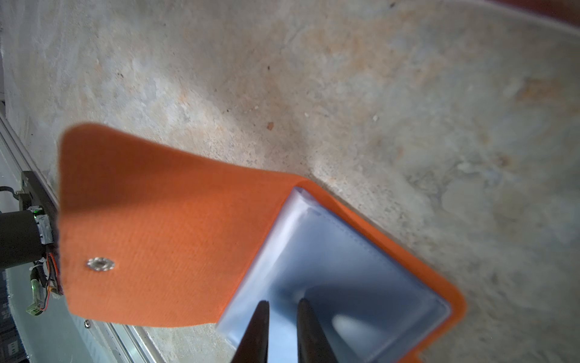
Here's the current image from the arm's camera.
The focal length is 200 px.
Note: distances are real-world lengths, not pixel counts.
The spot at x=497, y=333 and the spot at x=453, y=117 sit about 69 mm from each other.
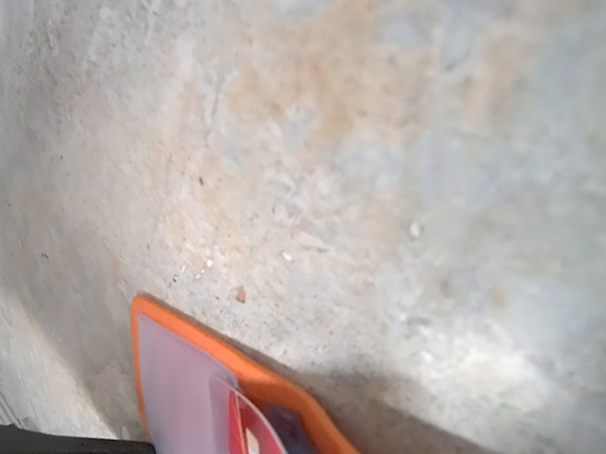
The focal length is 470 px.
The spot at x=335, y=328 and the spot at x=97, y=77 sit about 97 mm from each other.
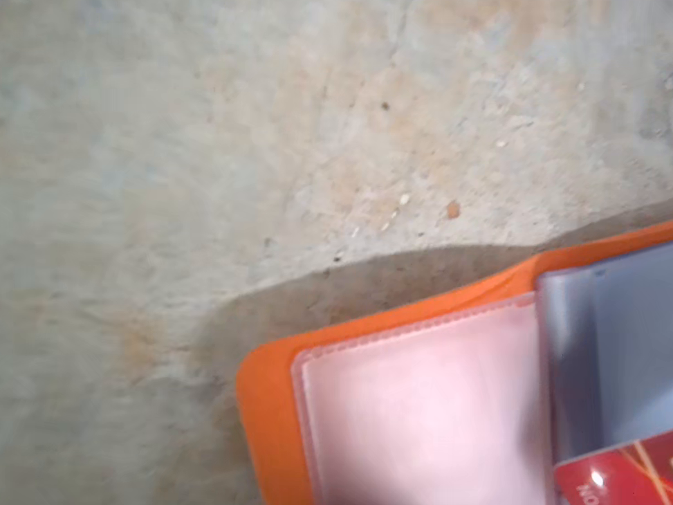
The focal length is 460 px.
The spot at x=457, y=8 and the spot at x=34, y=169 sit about 84 mm from each other.
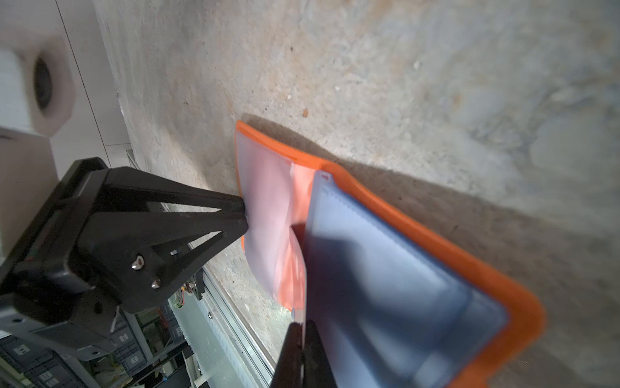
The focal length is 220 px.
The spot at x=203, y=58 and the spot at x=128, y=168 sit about 84 mm from each other.
